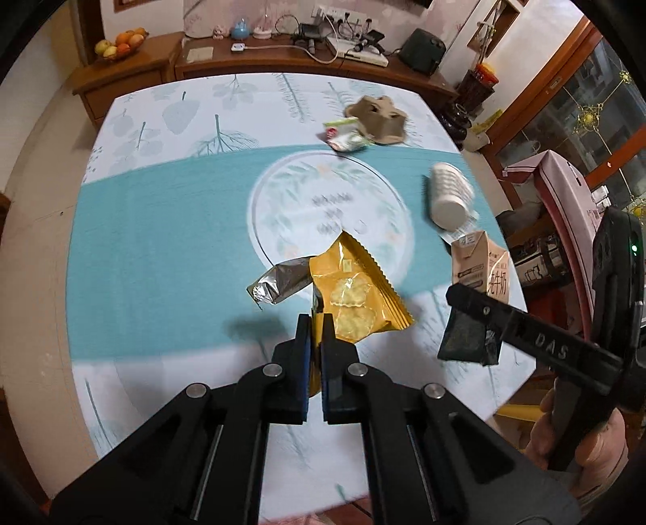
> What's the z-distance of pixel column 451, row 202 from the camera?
301 millimeters
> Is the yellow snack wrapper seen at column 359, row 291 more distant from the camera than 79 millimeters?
Yes
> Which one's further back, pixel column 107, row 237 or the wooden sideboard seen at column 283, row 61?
The wooden sideboard seen at column 283, row 61
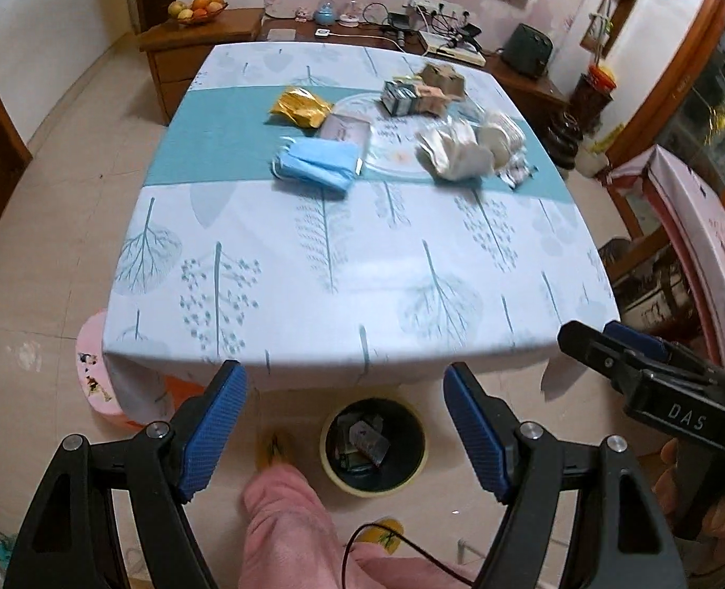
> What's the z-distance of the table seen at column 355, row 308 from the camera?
329 millimeters
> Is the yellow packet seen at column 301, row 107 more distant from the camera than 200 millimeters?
Yes
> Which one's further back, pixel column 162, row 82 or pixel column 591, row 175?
Pixel column 591, row 175
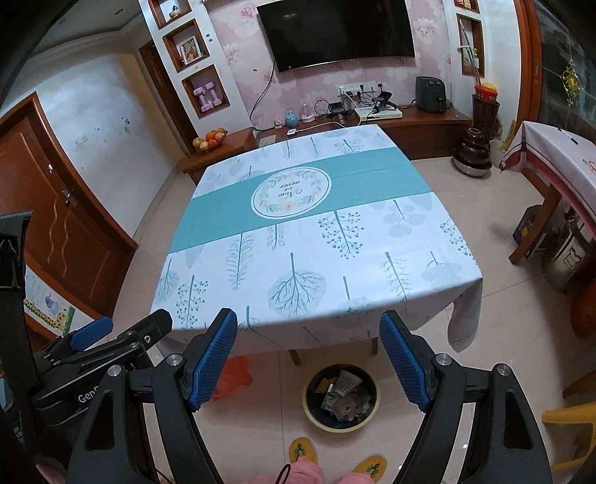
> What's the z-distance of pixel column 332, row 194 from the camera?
547 millimeters
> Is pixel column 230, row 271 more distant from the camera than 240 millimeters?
Yes
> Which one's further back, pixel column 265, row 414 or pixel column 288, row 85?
Pixel column 288, row 85
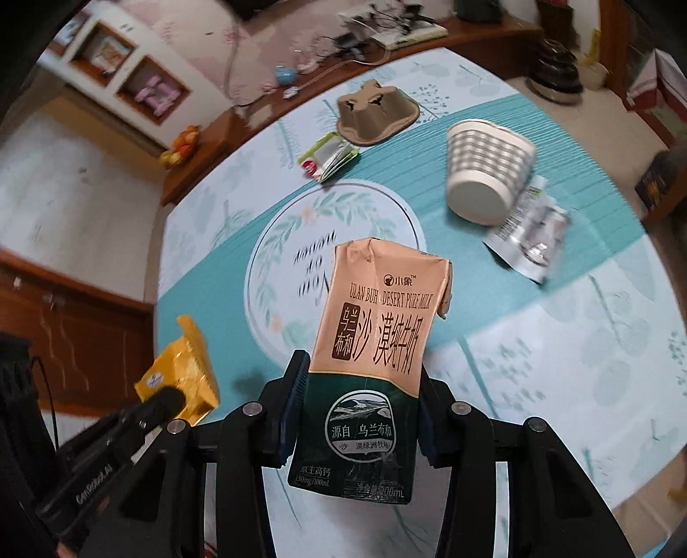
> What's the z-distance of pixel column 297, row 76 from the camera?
1107 millimeters
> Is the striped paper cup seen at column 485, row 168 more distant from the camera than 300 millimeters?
No
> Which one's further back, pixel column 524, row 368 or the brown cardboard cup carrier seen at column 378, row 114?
The brown cardboard cup carrier seen at column 378, row 114
